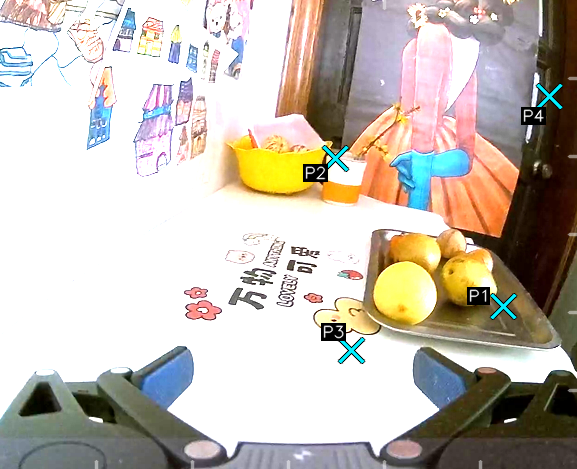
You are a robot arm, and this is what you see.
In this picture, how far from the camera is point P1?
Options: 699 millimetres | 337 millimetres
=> 337 millimetres
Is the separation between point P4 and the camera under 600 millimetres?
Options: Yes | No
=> No
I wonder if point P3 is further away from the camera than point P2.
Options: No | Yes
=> No
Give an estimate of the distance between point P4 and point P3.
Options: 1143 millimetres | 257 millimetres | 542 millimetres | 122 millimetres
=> 1143 millimetres
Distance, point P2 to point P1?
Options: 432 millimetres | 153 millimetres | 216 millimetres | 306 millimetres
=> 432 millimetres
